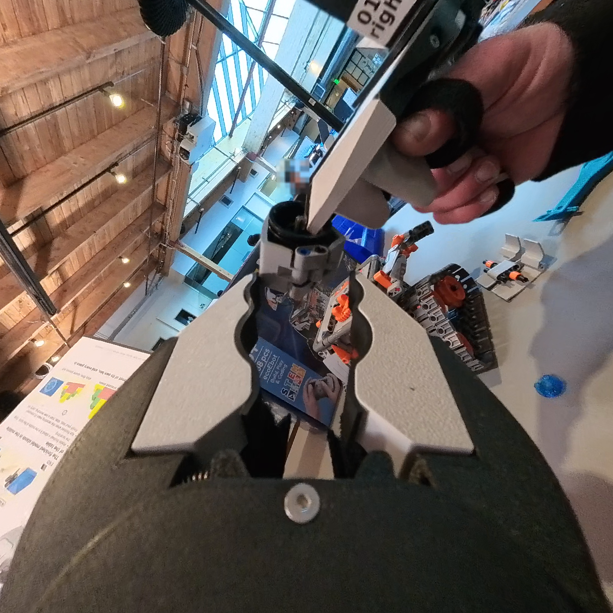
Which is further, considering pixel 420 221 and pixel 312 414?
pixel 420 221

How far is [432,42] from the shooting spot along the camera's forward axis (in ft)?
0.418

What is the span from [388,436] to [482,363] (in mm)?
211

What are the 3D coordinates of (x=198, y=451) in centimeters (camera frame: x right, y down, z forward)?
(-2.3, 3.2, 6.2)

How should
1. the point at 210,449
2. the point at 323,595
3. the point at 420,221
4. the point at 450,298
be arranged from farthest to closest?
1. the point at 420,221
2. the point at 450,298
3. the point at 210,449
4. the point at 323,595

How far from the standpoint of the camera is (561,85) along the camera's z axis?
152 millimetres

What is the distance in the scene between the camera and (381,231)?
70.0cm

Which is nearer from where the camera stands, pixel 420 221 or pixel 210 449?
pixel 210 449

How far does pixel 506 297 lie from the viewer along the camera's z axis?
26.9cm

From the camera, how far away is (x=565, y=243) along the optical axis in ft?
0.836

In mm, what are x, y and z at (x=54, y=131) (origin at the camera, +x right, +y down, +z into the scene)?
(-2729, -1894, 3080)

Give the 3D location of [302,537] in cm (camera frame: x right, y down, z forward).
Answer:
(-0.1, 3.6, 4.5)

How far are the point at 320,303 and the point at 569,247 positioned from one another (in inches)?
12.16

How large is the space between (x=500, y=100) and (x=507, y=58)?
0.69 inches

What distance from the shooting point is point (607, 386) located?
0.175 m

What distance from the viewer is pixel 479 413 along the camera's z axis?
0.225 ft

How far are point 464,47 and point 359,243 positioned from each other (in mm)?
510

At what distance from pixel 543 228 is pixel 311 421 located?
34.8cm

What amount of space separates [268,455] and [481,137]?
0.216 meters

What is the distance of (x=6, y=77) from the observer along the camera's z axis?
6.973 feet

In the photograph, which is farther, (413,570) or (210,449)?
(210,449)

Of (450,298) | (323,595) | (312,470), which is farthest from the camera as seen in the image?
(312,470)

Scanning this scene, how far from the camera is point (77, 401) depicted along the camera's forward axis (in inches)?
14.92
